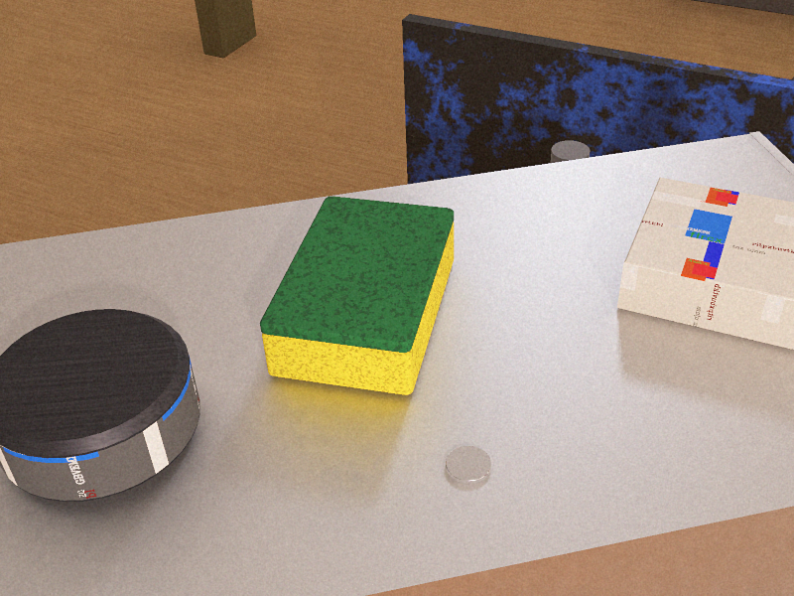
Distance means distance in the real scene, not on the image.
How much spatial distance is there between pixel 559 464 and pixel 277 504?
114 mm

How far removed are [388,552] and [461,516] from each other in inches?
1.27

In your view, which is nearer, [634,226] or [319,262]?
[319,262]

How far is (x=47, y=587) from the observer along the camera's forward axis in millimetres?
342

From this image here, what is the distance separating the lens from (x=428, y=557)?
346mm

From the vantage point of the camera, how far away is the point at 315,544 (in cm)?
35.2

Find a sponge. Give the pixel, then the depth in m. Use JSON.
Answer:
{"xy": [361, 295], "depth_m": 0.415}

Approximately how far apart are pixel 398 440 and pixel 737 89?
74.2 cm

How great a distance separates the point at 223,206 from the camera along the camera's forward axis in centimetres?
250.0

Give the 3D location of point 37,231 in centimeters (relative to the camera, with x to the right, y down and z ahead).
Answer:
(-94.1, -17.3, 243.7)

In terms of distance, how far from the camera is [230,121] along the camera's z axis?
112.62 inches

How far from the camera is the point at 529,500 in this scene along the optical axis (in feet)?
1.195

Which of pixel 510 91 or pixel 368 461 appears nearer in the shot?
pixel 368 461

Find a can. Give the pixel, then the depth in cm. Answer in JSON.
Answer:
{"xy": [94, 404], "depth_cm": 36.4}

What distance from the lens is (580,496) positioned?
0.365 m

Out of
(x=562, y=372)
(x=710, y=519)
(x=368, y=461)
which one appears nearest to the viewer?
(x=710, y=519)

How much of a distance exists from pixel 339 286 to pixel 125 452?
4.69 inches

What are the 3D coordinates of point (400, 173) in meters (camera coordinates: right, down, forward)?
(0.010, -0.347, 2.595)

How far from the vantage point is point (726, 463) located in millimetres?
375
